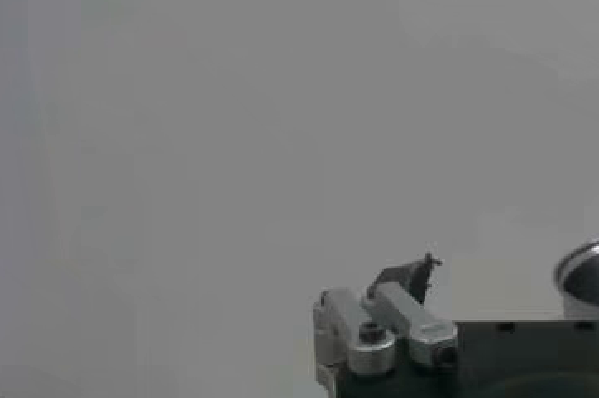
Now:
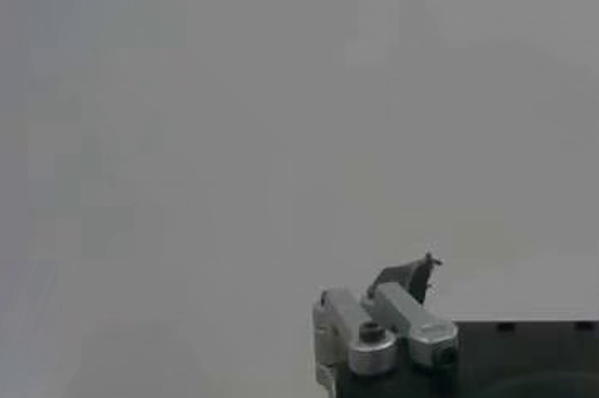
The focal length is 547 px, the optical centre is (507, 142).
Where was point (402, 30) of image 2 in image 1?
[360, 4]
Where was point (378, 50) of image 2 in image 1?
[332, 23]
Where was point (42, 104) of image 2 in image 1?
out of view
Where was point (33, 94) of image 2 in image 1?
out of view
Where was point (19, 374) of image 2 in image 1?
out of view
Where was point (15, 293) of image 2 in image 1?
out of view
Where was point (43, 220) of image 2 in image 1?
out of view
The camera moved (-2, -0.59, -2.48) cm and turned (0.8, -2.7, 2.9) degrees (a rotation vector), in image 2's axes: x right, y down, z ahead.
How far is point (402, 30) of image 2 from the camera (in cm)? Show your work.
Match in image 1: (360, 4)
Lens distortion: small
With the camera's turn undone = (360, 4) rotated by (-0.8, 2.7, -2.9) degrees = (381, 20)
Disparity in x = 381 − 402 = -21 px
Pixels from centre = 381 − 507 = -126 px
Depth = (focal length × move right − pixels from centre × move ahead) / disparity = (547 × (-2) − (-126) × (-2.48)) / (-21) = (-1094 − 312.48) / (-21) = -1406.48 / (-21) = 67.0 cm
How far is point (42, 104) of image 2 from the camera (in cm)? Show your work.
Match in image 1: out of view, so can't triangulate
Estimated depth ≈ 61.6 cm
